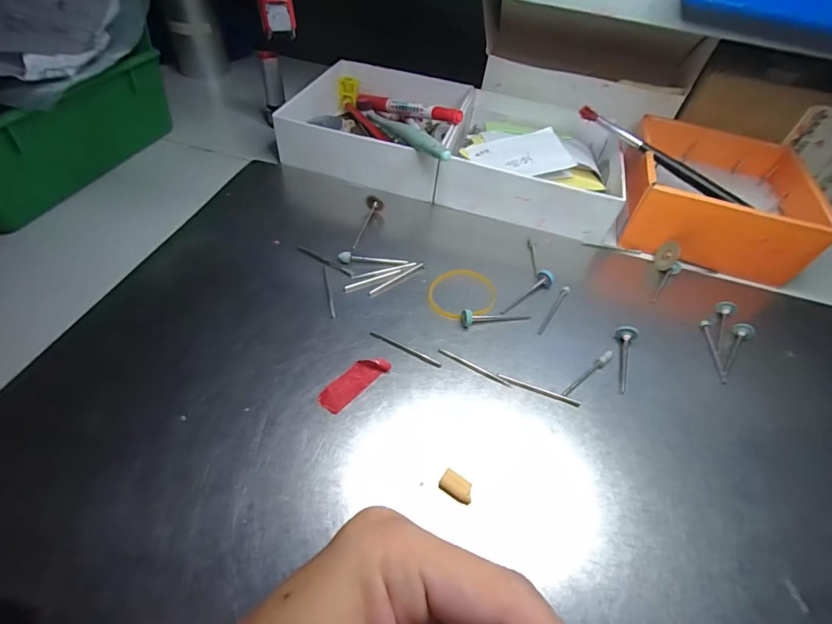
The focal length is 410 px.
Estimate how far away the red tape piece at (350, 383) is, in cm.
20.8
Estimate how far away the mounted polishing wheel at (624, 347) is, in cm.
22.8
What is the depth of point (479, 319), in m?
0.241
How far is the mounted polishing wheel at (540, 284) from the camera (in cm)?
26.0
